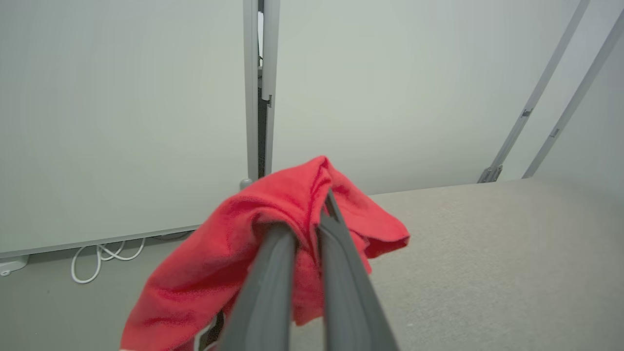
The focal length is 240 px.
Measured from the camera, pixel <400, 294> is 12.9 inches away.
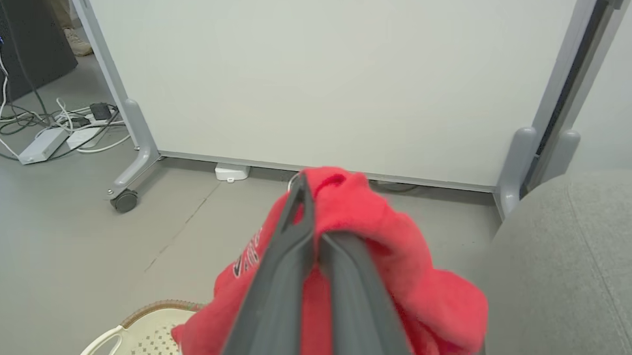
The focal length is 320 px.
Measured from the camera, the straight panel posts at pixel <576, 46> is 20.1 inches away.
